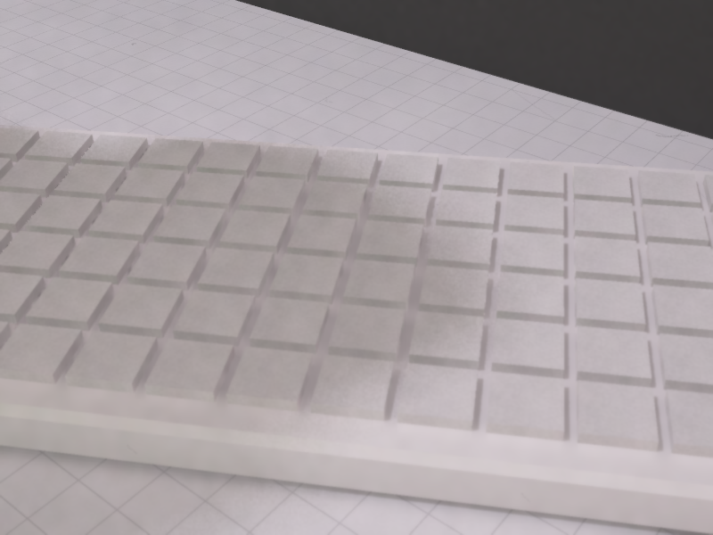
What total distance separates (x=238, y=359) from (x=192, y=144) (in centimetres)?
10.3

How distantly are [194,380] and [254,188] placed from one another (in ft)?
0.270

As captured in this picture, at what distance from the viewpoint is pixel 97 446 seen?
0.207 meters

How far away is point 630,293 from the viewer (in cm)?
22.9

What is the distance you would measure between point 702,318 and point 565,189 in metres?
0.068

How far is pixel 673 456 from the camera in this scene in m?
0.190

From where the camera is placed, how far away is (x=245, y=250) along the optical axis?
9.77 inches

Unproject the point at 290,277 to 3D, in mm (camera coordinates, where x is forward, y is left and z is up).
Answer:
(238, 17, -3)

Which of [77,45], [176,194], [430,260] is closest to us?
[430,260]

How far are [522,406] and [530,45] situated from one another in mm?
196

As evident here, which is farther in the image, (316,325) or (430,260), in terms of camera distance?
(430,260)

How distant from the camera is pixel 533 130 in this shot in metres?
0.334

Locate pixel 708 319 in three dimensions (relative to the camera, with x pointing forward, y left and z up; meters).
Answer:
(0.220, -0.084, -0.012)

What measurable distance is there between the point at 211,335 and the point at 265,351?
0.015 meters

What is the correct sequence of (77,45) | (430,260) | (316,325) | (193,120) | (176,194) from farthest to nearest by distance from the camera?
(77,45), (193,120), (176,194), (430,260), (316,325)

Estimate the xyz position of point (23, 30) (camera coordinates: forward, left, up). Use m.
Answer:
(0.424, 0.152, 0.108)

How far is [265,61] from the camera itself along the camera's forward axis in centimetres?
39.0

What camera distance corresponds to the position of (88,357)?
21.5 cm

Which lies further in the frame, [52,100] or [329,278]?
[52,100]

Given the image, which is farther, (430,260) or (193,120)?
(193,120)

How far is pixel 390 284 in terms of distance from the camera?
0.234 meters

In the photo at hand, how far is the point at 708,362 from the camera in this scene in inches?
8.20

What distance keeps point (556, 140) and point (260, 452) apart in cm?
18.0
